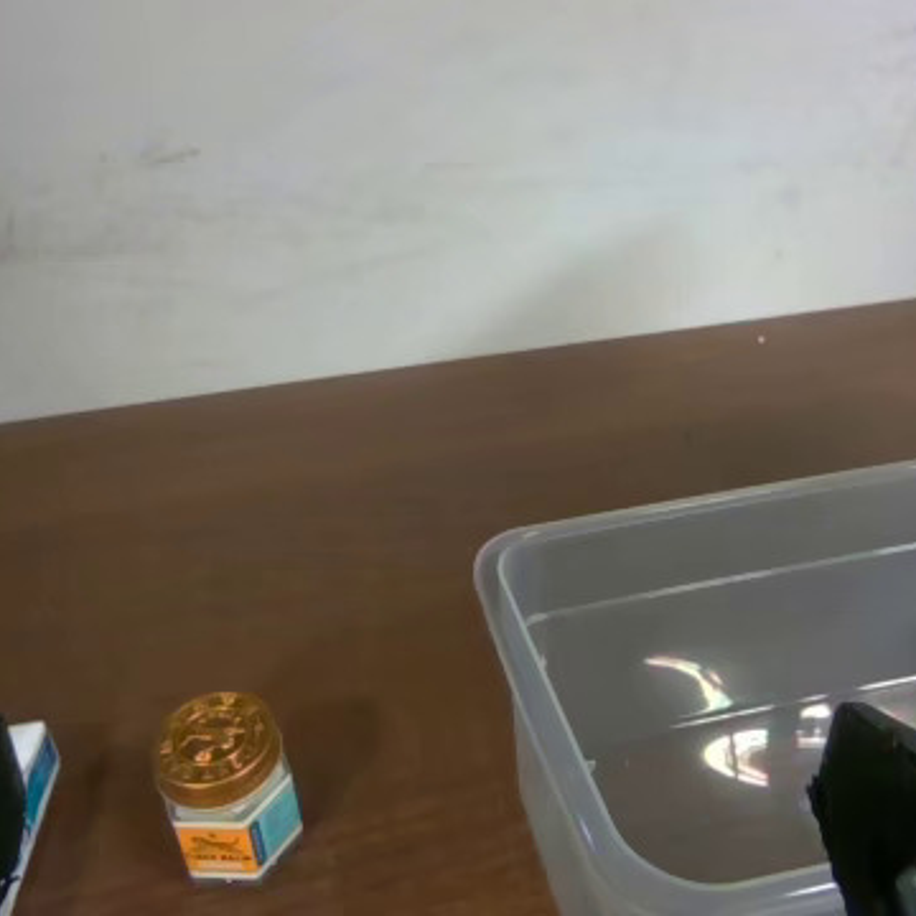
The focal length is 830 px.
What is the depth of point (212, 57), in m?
0.516
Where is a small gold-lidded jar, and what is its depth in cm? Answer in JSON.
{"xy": [225, 777], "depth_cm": 25.1}
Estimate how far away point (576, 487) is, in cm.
46.7
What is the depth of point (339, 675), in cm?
35.0
